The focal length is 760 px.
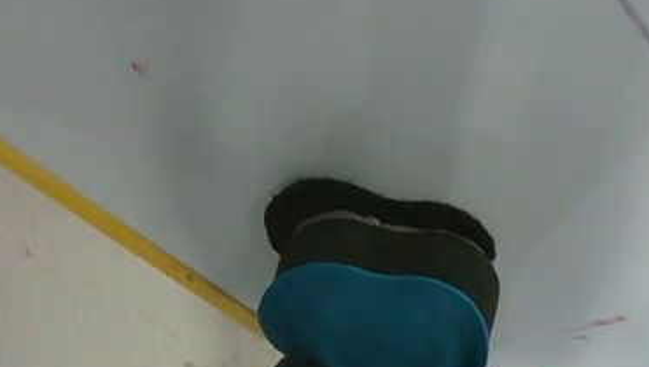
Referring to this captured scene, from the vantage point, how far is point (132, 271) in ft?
0.570

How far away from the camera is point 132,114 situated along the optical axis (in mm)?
161

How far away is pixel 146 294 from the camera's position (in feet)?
0.577

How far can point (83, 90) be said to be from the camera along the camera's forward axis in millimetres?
159

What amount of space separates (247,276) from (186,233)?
17mm

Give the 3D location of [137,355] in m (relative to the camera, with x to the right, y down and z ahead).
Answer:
(-0.044, 0.041, 0.180)

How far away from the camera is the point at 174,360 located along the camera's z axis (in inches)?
7.16

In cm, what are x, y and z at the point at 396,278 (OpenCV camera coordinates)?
(1.1, 1.4, 10.9)

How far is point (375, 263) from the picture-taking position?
0.365 feet

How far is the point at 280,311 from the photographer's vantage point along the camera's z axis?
4.55 inches

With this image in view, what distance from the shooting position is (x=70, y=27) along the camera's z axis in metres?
0.154

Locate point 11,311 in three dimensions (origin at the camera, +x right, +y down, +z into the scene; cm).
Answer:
(-6.8, 2.8, 17.1)

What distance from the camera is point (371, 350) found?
11.2 cm
